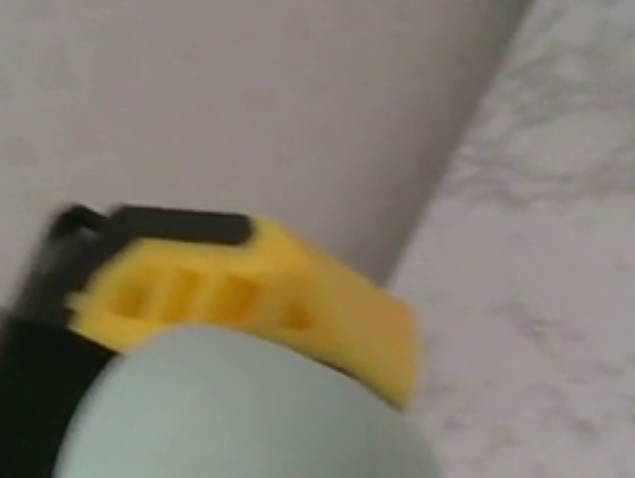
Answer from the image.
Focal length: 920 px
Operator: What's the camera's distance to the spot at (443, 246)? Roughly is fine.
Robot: I'd say 30 inches.
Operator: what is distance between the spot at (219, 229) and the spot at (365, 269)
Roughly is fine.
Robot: About 28 inches.
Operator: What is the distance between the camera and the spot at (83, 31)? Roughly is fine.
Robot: Approximately 28 inches.
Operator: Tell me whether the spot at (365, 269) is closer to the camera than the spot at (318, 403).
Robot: no
